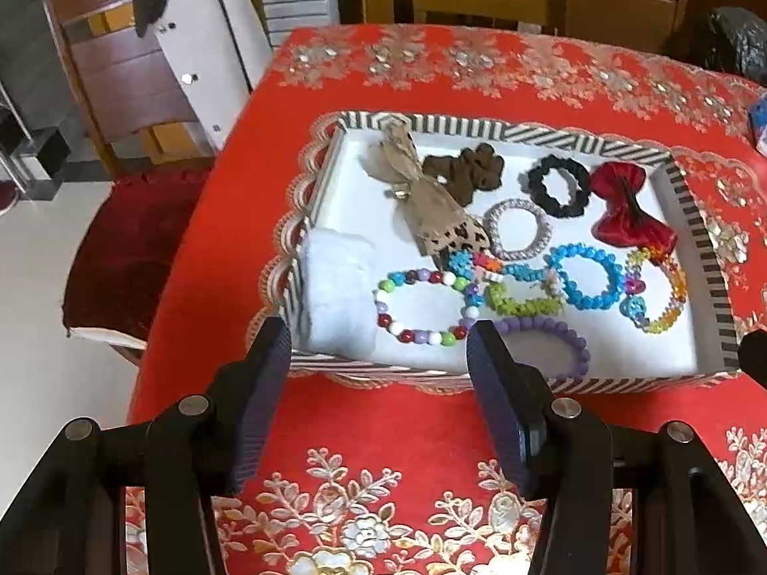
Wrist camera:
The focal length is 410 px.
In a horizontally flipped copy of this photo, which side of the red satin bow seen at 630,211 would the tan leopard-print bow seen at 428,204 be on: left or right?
right
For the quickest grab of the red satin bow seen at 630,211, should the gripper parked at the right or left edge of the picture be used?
right
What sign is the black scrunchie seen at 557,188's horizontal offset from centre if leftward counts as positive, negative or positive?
negative
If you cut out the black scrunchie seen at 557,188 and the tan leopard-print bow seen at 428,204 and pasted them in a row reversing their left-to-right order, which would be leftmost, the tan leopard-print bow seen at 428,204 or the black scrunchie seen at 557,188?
the black scrunchie
